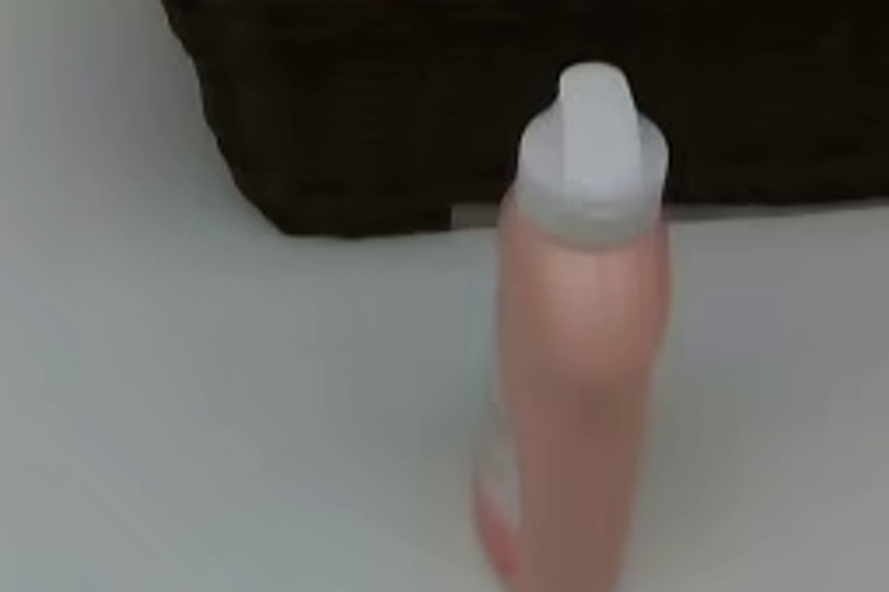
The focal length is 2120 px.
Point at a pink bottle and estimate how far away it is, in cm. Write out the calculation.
Location: (586, 299)
Edge pixels: (497, 329), (661, 346)
Apparent span = sqrt((661 - 497)**2 + (346 - 329)**2) = 165 px
Real span ~ 3.2 cm
Distance from the camera = focal length * real span / apparent span = 2120 * 3.2 / 165 = 41.1 cm
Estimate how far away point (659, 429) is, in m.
0.497
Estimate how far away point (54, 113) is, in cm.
56.0
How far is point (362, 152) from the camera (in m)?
0.502
